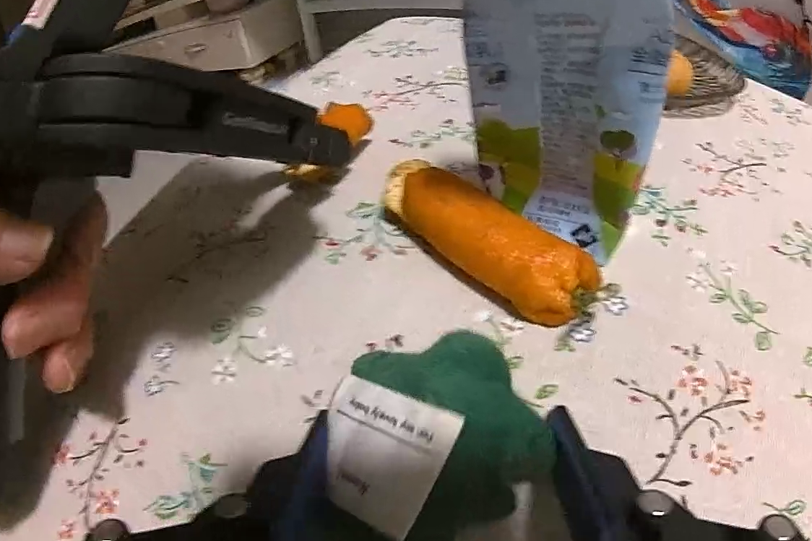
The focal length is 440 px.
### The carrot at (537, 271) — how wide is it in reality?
2.7 cm

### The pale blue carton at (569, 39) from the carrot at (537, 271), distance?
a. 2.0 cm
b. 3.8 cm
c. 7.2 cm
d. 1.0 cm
c

